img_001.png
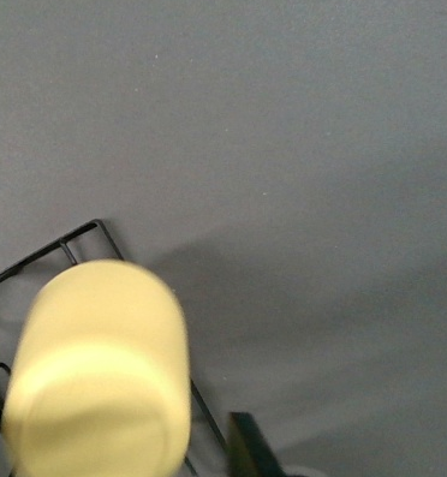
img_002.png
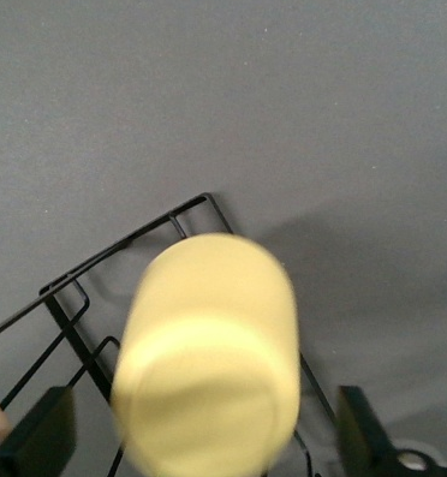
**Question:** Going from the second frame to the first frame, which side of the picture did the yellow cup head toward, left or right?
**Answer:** Left

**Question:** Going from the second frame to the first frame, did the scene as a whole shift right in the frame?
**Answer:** No

